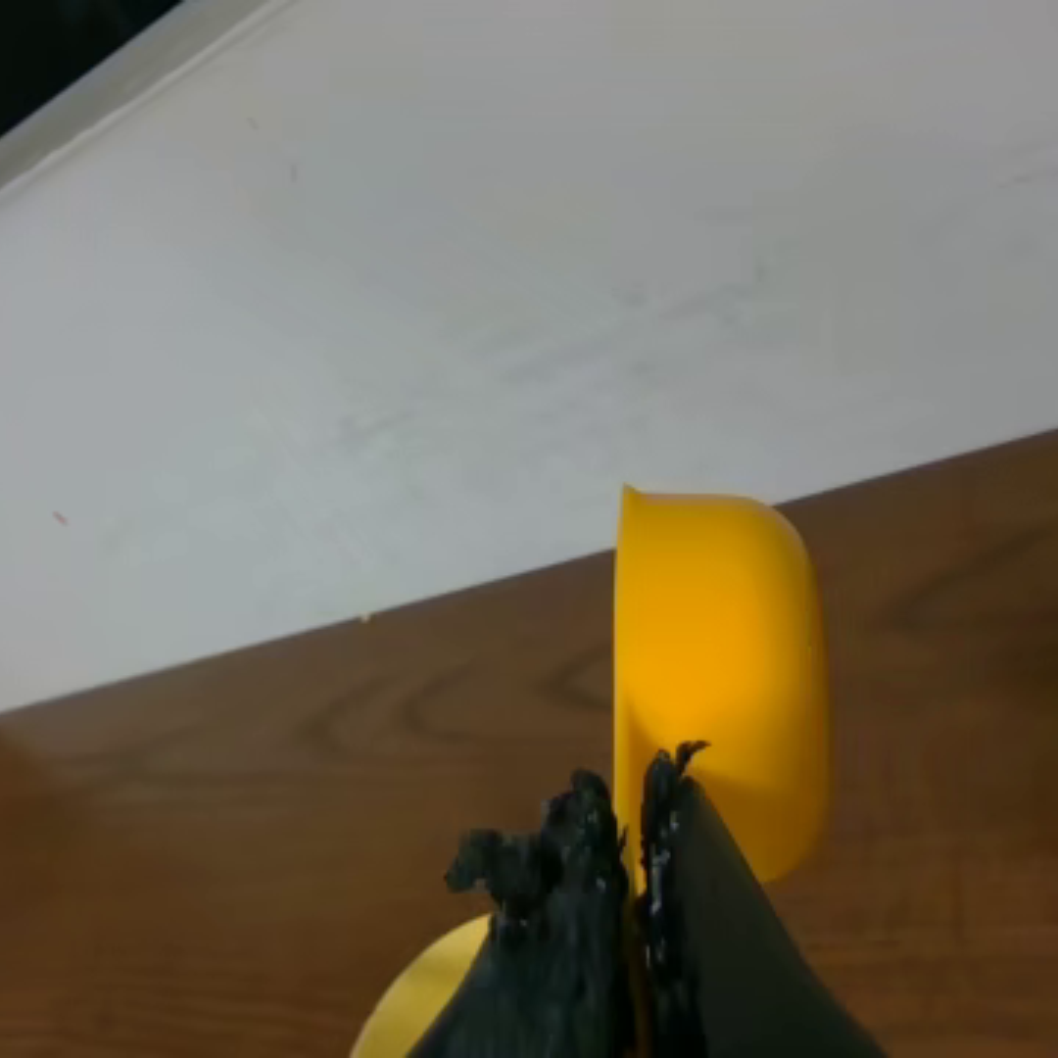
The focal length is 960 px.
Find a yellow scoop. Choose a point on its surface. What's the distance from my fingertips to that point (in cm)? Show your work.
Where the fingertips would meet: at (600, 874), depth ≈ 9.5 cm
Yellow scoop: at (721, 662), depth ≈ 11.0 cm
Forward = object depth - fingertip depth = 11.0 - 9.5 = 1.5 cm
Right of the fingertips ≈ 1.4 cm
Down from the fingertips ≈ -1.9 cm
Distance = √(forward² + right² + down²) = √(1.5² + 1.4² + (-1.9)²) = 2.8 cm
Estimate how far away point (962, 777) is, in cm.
39.3
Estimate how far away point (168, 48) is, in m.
0.464
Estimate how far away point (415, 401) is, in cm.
56.4
